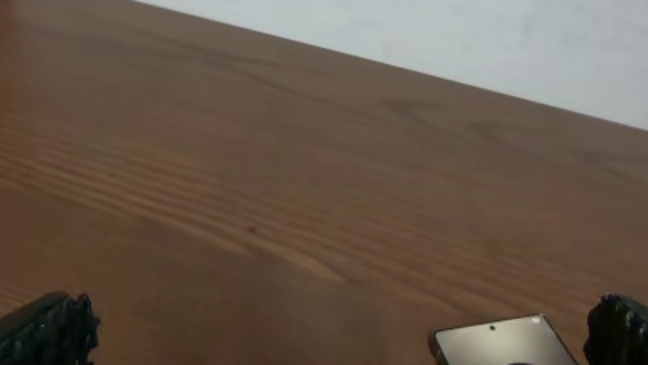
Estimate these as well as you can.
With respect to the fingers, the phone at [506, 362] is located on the right.
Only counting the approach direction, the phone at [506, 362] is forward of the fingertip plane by 0.128 meters.
